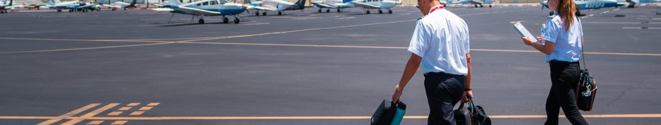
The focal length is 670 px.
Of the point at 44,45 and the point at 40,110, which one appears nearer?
the point at 40,110

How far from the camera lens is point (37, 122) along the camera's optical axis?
24.3 ft

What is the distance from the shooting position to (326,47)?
19.1 m

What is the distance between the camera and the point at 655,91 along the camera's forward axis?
9.53 metres

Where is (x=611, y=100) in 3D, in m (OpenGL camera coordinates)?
(3.71, -0.51, -8.75)

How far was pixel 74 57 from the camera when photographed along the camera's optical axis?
16.3 metres

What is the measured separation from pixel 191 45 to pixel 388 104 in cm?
1662

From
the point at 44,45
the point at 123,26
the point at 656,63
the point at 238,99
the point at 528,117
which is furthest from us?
the point at 123,26

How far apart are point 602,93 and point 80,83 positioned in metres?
8.20

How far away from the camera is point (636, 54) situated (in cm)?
1596

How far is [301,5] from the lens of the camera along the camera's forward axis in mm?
63183

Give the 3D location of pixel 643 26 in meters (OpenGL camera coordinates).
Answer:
(14.47, 1.68, -30.64)

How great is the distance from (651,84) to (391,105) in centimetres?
727

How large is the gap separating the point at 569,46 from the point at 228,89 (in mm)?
6122

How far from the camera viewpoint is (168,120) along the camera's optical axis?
7.52 meters

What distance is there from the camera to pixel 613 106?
27.3 feet

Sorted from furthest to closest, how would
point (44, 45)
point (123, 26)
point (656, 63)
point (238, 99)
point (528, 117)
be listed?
point (123, 26), point (44, 45), point (656, 63), point (238, 99), point (528, 117)

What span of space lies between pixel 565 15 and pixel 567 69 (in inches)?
16.7

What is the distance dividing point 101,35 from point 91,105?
1943cm

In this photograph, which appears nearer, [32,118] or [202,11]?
[32,118]

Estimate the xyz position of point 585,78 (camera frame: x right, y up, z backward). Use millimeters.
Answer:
(2023, -124, -5270)

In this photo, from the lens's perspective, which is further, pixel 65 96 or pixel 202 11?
pixel 202 11

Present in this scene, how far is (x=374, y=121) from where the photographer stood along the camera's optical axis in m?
4.77
